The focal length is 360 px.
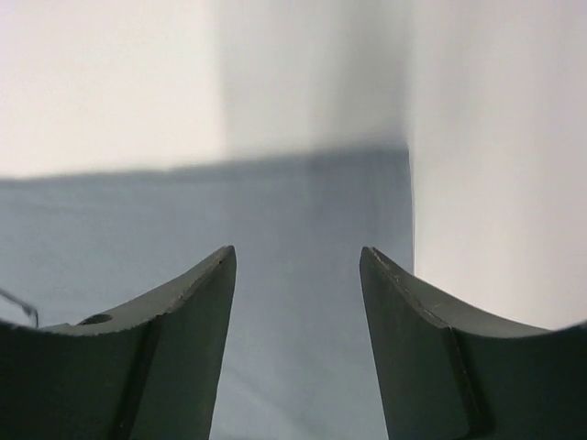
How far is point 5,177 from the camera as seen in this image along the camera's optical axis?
0.283 metres

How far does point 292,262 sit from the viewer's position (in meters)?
0.226

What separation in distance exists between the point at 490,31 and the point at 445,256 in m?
0.114

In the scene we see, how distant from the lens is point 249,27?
20.0cm

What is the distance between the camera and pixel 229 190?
226mm

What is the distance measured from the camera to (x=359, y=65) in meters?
0.188

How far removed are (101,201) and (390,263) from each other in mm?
225

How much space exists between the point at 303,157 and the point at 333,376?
0.475 ft

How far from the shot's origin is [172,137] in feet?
0.757

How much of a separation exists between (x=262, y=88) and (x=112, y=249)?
16.7 cm

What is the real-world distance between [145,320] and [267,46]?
17.5cm

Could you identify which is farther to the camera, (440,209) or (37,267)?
(37,267)

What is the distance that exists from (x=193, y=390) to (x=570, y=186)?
19.1cm

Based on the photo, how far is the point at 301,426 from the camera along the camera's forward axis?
0.257 meters

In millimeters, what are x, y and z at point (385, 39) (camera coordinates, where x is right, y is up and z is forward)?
(45, 93, 182)

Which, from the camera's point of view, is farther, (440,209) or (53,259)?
(53,259)

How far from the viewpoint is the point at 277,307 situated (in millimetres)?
237

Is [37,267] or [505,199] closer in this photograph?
[505,199]

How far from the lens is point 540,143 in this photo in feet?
0.568

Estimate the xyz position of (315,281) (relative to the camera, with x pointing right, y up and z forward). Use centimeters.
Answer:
(1.1, -3.7, 22.4)

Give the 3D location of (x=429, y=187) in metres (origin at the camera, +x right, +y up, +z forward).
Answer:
(0.071, 0.019, 0.193)
